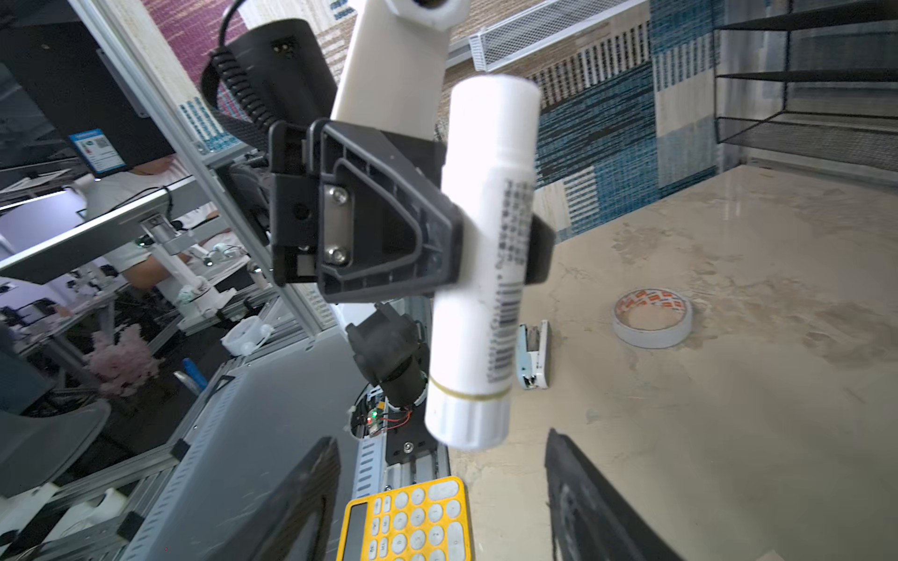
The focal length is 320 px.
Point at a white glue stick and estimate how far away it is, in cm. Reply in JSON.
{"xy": [494, 106], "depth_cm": 7.5}
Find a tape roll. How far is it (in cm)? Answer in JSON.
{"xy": [662, 337], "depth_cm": 38.9}
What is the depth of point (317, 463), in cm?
7.9
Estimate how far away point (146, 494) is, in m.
0.54
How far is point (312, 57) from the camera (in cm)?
18.3
